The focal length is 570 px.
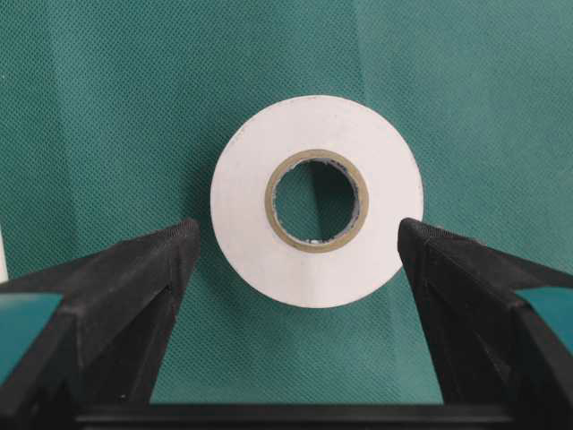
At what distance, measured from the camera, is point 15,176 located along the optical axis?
0.716 ft

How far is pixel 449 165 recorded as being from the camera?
0.221 meters

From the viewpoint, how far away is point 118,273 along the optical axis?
0.379 ft

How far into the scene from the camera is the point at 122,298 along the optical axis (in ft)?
0.379

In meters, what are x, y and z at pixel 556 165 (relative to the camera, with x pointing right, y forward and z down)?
(0.108, 0.221, -0.018)

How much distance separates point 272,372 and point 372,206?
0.075m

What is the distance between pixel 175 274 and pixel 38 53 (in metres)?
0.122

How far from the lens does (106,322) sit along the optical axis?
0.109 metres

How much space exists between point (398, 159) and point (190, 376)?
11.3 cm

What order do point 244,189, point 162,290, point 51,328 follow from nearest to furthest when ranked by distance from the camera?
point 51,328, point 162,290, point 244,189

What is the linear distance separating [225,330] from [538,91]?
15.3 centimetres

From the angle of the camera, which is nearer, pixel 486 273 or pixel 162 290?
pixel 486 273

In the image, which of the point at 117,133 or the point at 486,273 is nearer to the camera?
the point at 486,273

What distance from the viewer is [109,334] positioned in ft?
0.365

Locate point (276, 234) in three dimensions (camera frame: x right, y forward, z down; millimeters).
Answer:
(-1, 203, 8)

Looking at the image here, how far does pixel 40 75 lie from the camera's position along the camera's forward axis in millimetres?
218

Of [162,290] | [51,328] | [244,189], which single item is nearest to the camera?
[51,328]

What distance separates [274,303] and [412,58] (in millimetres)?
109

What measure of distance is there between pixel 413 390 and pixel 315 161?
0.096 metres

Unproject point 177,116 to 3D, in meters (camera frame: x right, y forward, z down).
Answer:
(-0.039, 0.220, -0.037)

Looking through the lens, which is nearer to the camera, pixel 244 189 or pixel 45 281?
pixel 45 281

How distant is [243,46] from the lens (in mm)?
220

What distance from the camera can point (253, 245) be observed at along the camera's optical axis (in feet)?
0.664
